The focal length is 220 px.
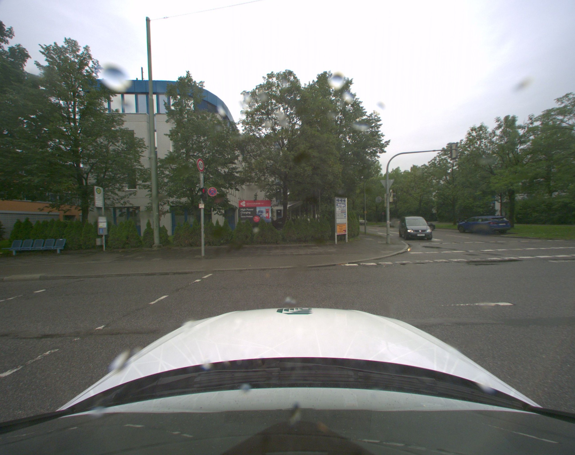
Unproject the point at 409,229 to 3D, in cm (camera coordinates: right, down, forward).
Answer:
(886, 26, 1619)

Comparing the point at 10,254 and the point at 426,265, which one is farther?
the point at 10,254

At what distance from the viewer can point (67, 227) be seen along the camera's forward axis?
1198 centimetres

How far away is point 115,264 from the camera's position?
29.3ft

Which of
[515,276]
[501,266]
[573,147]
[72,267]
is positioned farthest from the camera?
[573,147]

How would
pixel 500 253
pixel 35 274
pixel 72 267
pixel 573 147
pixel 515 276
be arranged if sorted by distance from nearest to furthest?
1. pixel 515 276
2. pixel 35 274
3. pixel 72 267
4. pixel 500 253
5. pixel 573 147

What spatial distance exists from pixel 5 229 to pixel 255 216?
24.2m

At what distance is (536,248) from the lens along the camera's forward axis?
10478 millimetres

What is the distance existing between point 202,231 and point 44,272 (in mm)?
5402

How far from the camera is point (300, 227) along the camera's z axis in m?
12.9

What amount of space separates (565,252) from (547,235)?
8610 millimetres

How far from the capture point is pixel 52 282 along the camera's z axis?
6.58 meters

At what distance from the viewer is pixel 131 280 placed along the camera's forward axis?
6597 mm

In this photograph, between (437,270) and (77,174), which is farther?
(77,174)

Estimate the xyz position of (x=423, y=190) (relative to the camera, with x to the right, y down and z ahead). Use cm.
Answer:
(1824, -480, 2968)

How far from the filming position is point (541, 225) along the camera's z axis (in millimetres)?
23192

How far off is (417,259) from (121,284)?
33.0 ft

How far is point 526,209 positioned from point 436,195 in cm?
1065

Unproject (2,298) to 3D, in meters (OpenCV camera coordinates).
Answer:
(-6.94, 1.70, 5.17)

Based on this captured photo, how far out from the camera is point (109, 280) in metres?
6.59

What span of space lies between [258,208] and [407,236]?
11398mm

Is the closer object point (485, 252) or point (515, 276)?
point (515, 276)

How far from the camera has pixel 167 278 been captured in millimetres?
6543
